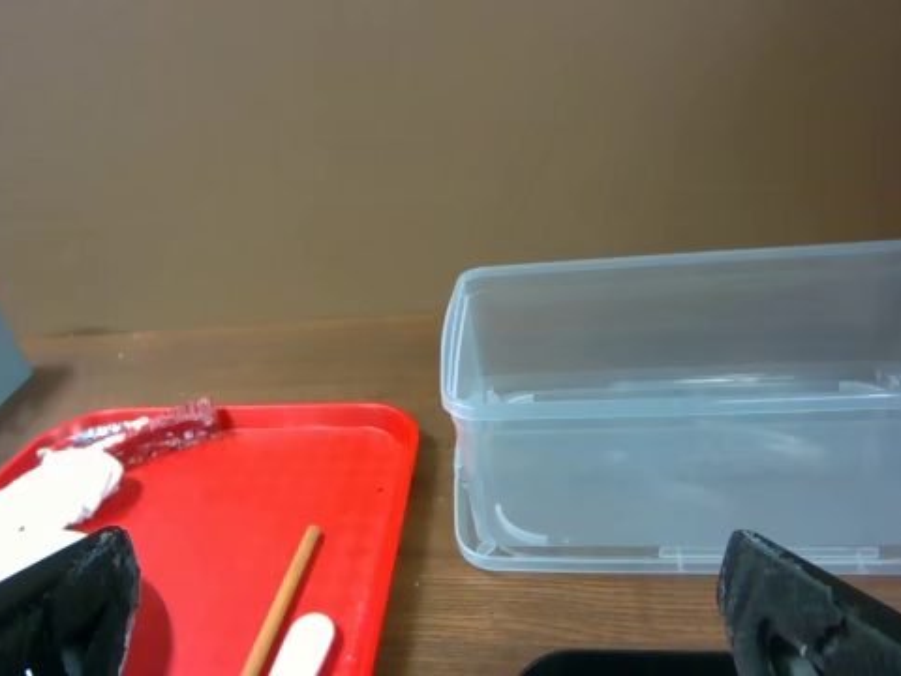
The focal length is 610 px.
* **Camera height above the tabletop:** 25.7 cm.
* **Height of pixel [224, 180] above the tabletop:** 15.2 cm.
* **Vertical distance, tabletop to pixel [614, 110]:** 18.3 cm.
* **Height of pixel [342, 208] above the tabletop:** 11.5 cm.
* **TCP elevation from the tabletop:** 18.5 cm.
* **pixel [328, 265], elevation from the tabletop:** 5.9 cm.
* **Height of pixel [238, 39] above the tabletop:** 27.2 cm.
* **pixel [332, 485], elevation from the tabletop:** 0.0 cm.
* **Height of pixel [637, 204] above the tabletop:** 9.9 cm.
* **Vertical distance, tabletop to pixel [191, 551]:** 0.0 cm.
